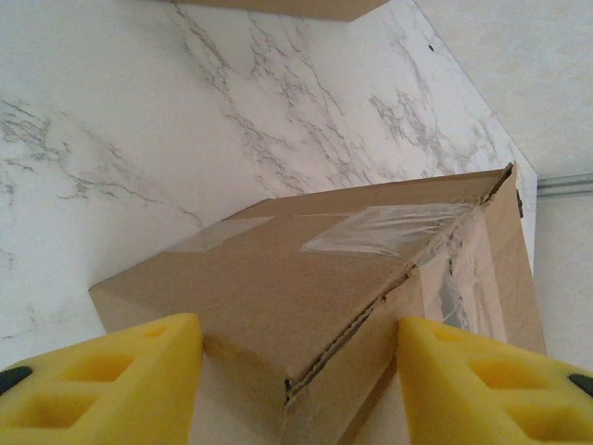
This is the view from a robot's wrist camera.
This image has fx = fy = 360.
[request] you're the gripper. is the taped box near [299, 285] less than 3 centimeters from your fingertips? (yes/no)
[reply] yes
